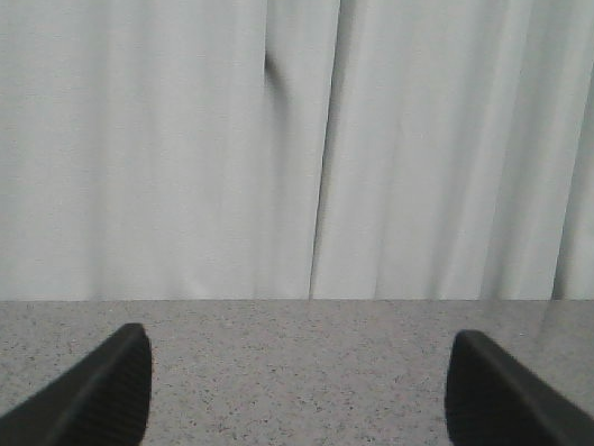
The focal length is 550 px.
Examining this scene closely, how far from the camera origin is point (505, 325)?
27.98 inches

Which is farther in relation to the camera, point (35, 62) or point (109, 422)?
point (35, 62)

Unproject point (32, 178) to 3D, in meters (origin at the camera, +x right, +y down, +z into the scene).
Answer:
(-0.259, -0.044, 0.549)

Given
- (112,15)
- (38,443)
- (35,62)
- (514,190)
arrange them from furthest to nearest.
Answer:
(514,190), (112,15), (35,62), (38,443)

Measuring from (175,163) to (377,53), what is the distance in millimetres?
256

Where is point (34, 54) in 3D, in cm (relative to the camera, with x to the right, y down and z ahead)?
(-23.9, -15.3, 50.8)

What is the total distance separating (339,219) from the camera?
0.66 m

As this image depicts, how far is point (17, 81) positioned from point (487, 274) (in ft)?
2.09

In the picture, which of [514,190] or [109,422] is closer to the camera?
[109,422]

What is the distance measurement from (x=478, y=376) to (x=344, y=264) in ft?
1.94

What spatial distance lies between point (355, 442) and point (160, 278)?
0.968 ft

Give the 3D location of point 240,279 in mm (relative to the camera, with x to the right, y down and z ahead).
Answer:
(-67, 67, 659)

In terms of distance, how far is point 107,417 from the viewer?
8.8 cm

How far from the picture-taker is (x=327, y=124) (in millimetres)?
635

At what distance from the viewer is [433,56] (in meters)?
0.68

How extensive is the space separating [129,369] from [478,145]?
26.56 inches

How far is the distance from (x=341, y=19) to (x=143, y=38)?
0.706ft

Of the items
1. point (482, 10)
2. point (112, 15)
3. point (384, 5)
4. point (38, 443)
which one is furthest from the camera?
point (482, 10)

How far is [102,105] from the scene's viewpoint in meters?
0.56

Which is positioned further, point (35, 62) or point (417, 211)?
point (417, 211)

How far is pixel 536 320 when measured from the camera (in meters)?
0.74

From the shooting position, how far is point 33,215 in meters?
0.56

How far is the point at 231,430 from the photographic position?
1.441ft
